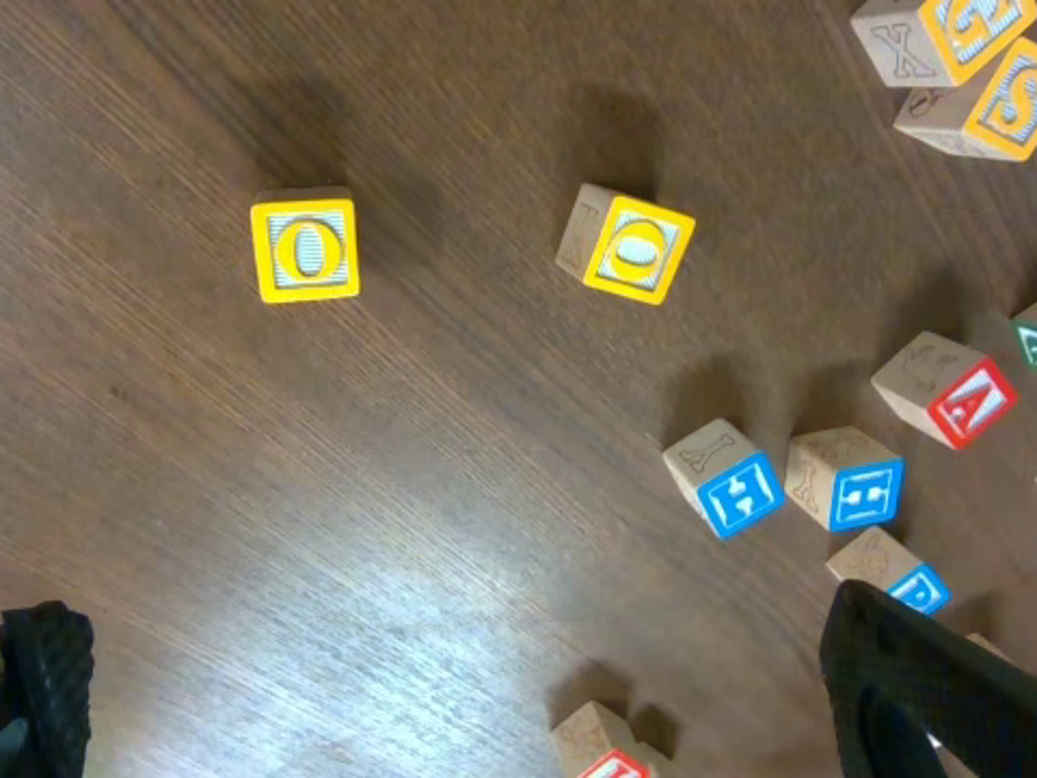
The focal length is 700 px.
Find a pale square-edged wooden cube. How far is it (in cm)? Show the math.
Location: (845, 474)
Edges: (844, 428), (844, 530)
Span in the image = 530 − 428 = 102 px
Physical span ≈ 4.3 cm
Distance from the camera = focal length × physical span ÷ span in the image = 700 × 4.3 ÷ 102 = 29.5 cm
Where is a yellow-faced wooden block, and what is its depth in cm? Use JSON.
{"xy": [984, 119], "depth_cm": 22.6}
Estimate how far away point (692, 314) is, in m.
0.273
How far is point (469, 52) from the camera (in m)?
0.224
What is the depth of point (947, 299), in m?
0.287
